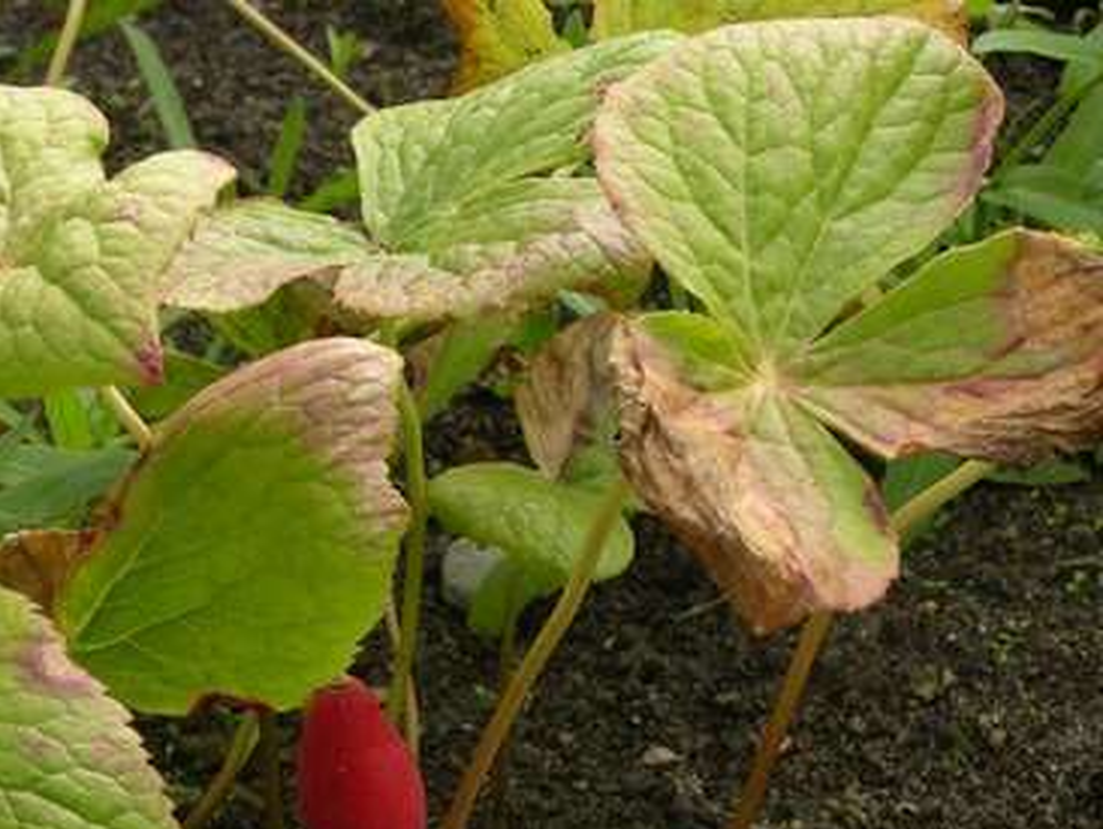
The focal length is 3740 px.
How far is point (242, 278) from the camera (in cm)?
88.1
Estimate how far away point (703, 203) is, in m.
0.86
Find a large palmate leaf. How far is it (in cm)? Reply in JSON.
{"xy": [444, 209], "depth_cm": 90.4}
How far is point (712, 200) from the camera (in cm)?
86.0
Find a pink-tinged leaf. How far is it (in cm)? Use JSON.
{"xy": [748, 477], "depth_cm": 81.9}
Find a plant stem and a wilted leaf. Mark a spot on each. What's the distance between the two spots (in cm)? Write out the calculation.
Plant stem: at (785, 721), depth ≈ 101.5 cm
Wilted leaf: at (248, 538), depth ≈ 85.1 cm
Difference in the image plane ≈ 14.8 cm
Depth difference = 101.5 - 85.1 = 16.4 cm
Distance = √(difference in the image plane² + depth difference²) = √(14.8² + 16.4²) = 22.1 cm
